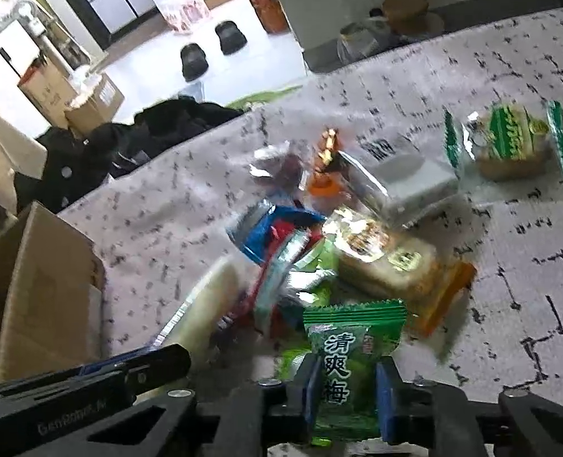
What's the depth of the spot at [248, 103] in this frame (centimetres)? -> About 131.8 centimetres
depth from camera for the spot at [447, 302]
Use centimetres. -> About 20.0 centimetres
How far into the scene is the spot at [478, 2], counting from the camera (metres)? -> About 1.082 metres
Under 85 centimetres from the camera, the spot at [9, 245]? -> Yep
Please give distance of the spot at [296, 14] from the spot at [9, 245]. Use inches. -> About 42.9 inches
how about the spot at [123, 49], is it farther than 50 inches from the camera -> Yep
